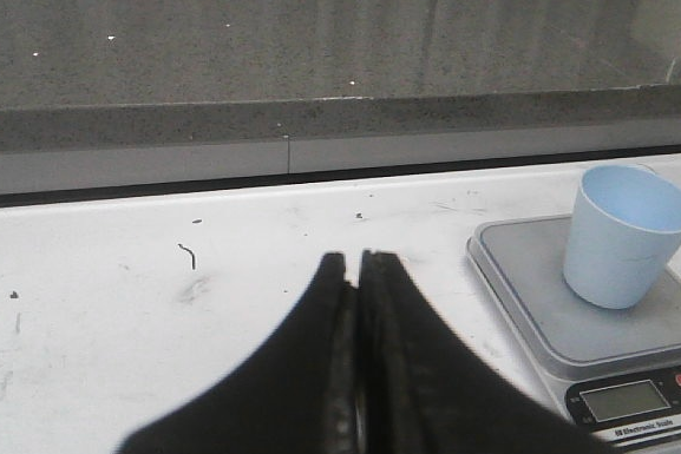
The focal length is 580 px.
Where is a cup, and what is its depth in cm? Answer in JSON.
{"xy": [630, 232], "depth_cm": 36.6}
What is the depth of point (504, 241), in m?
0.473
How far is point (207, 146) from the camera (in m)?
0.534
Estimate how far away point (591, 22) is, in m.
0.789
